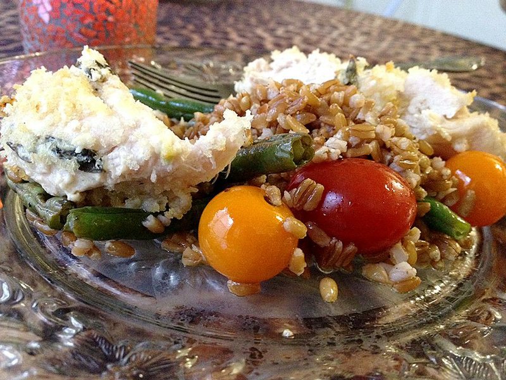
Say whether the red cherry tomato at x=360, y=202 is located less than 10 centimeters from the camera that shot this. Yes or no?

No

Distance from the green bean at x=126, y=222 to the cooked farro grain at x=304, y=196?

About 5.0 centimeters

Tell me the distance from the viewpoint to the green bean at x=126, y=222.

About 22.0 centimeters

